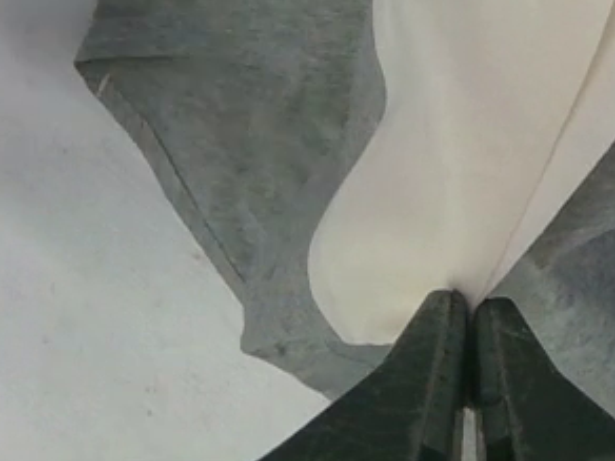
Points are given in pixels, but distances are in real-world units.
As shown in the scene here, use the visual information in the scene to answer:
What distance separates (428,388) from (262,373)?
24.0 cm

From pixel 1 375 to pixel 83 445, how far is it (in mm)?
46

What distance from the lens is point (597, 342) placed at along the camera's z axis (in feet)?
0.729

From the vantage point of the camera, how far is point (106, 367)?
14.85 inches

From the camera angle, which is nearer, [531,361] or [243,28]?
[531,361]

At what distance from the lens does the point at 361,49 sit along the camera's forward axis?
0.833 feet

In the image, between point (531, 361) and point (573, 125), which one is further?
point (573, 125)

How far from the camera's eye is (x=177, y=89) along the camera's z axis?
0.297 m

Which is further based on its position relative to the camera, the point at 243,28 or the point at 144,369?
the point at 144,369

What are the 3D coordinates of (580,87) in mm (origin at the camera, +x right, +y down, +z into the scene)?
(50, -26, 162)

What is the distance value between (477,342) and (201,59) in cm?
18.9

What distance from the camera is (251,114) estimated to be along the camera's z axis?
28.7 cm

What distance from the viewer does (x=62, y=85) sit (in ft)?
1.064

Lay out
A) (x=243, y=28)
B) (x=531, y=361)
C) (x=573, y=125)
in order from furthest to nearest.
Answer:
(x=243, y=28) > (x=573, y=125) > (x=531, y=361)

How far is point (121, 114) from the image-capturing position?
0.314 meters

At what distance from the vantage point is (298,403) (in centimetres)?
33.2

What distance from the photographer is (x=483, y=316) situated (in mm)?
127

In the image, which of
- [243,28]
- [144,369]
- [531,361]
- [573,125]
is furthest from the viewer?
[144,369]

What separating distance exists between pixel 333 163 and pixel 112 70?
0.083 m

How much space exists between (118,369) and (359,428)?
0.298 metres

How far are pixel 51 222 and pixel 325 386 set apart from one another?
0.391 ft

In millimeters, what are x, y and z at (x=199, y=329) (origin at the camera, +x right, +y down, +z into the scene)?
(-37, 35, 341)

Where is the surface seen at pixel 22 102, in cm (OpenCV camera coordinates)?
(-9.6, -4.5, 33.8)
